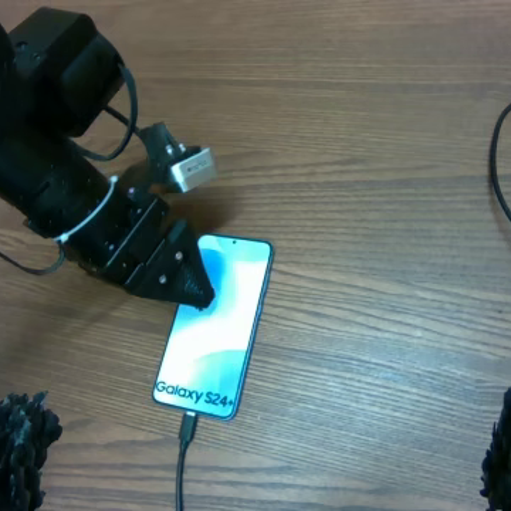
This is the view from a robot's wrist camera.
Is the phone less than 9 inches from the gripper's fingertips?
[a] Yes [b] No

b

